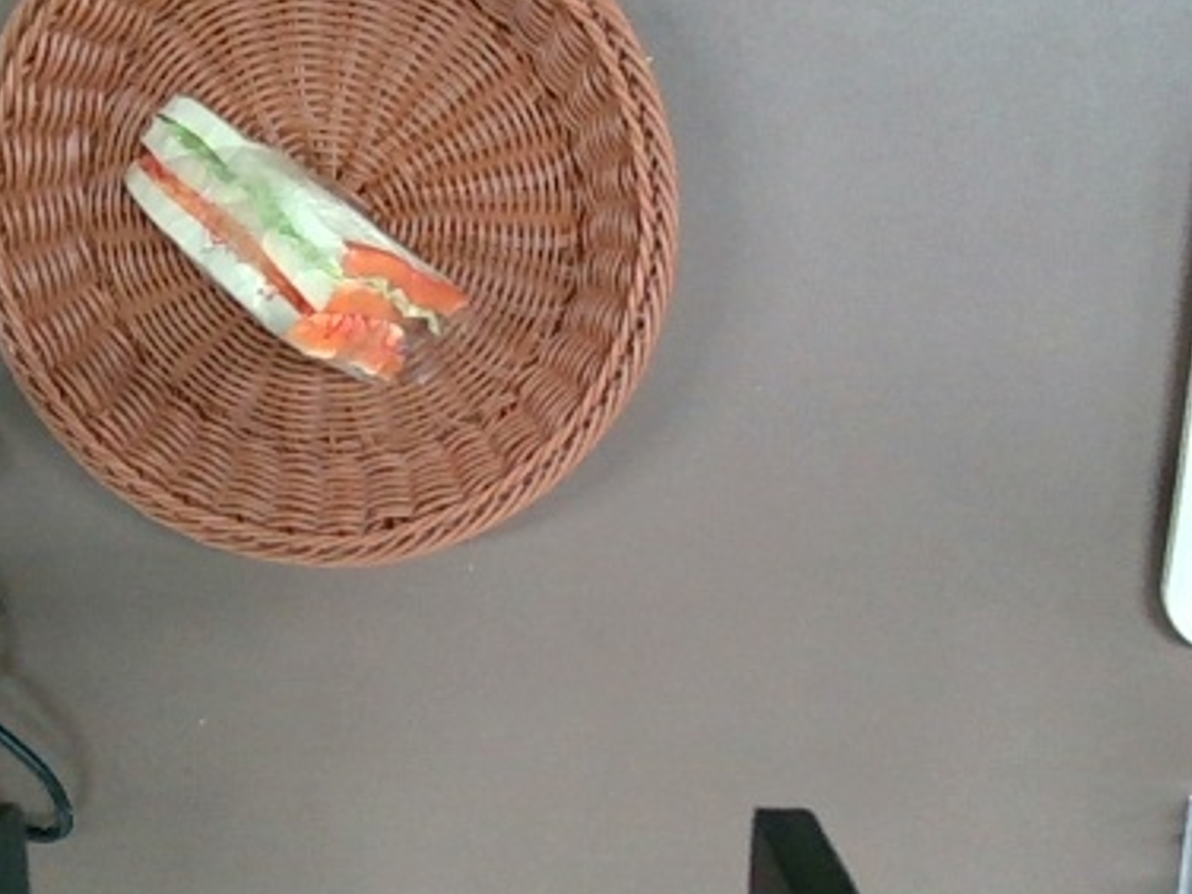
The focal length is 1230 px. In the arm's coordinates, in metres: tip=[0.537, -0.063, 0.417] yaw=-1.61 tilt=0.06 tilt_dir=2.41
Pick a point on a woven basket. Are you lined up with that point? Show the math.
Woven basket: pixel (350, 1)
Going straight down, the gripper lands at: (491, 360)
Error right in the picture ≈ -0.058 m
Error up in the picture ≈ 0.155 m
Picture right, in the arm's axes = (cos(yaw), sin(yaw)) = (cos(-1.61), sin(-1.61)) = (-0.039, -0.999)
Picture up, in the arm's axes = (-sin(yaw), cos(yaw)) = (0.999, -0.039)
Move = error right * picture right + error up * picture up = -0.058 * (-0.039, -0.999) + 0.155 * (0.999, -0.039) = (0.157, 0.052) m
Target = tip + move = (0.537, -0.063) + (0.157, 0.052) = (0.694, -0.011) m
Distance to move = sqrt(0.157^2 + 0.052^2) = 0.165 m
Lined up (within 0.02 m)? 0.165 >= 0.02, so no
